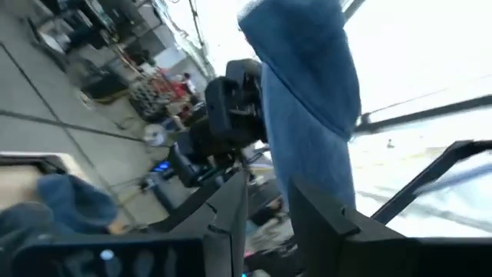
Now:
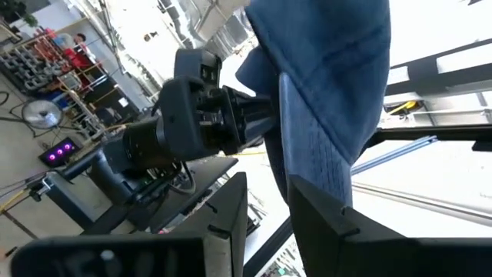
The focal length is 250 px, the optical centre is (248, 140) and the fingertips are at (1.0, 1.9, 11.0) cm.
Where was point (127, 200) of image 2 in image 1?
[190, 180]
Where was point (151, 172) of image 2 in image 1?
[210, 159]
